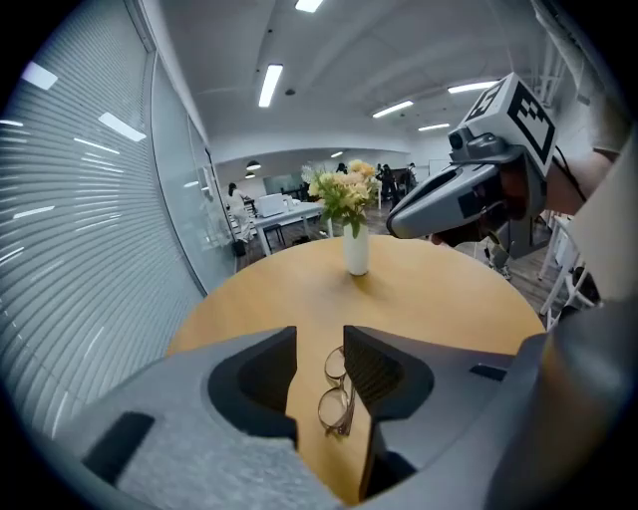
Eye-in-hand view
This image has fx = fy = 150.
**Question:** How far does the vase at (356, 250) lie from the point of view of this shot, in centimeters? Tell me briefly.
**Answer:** Roughly 42.7 centimetres from the viewpoint.

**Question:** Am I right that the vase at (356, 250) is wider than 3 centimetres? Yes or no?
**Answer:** yes

